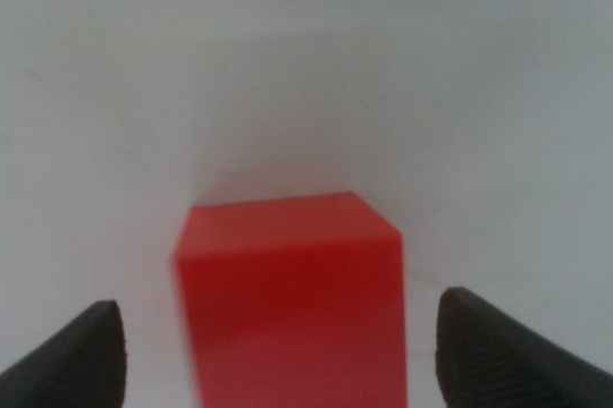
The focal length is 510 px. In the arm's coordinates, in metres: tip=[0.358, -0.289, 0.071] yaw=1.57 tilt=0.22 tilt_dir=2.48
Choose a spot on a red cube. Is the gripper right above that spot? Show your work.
Red cube: at (292, 300)
Going straight down, the gripper lands at: (284, 333)
Offset right in the picture ≈ 0.002 m
Offset up in the picture ≈ 0.008 m
Picture right, in the arm's axes = (cos(yaw), sin(yaw)) = (cos(1.57), sin(1.57)) = (0.001, 1.000)
Picture up, in the arm's axes = (-sin(yaw), cos(yaw)) = (-1.000, 0.001)
Move = offset right × picture right + offset up × picture up = 0.002 × (0.001, 1.000) + 0.008 × (-1.000, 0.001) = (-0.008, 0.002) m
New position = tip + move = (0.358, -0.289) + (-0.008, 0.002) = (0.350, -0.287) m
Distance to move = √((-0.008)² + 0.002²) = 0.008 m
Lined up (within 0.02 m)? 0.008 < 0.02, so yes
